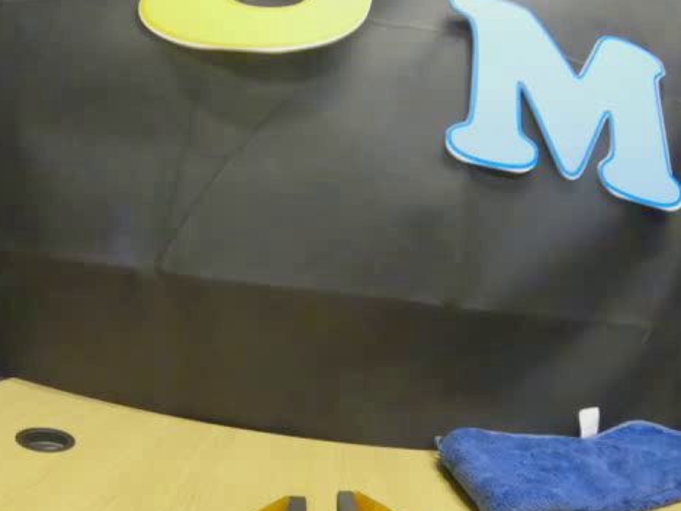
<question>From this vantage point, how far off is point [632, 488]? I need it in millimeters. Just the number.</question>
<answer>337</answer>
<question>From where this photo was taken, how far away is point [649, 183]? I need it in millimeters. Just the number.</question>
<answer>547</answer>
<question>Estimate depth: point [623, 469]. I need it in millimeters. Just the number.</question>
<answer>385</answer>
<question>How far does point [607, 256] lie from the point of view of this shot? I need it in millimeters. Just the number.</question>
<answer>538</answer>
<question>How far back from the lens is point [214, 199]? I need it in millimeters. Just the number.</question>
<answer>504</answer>
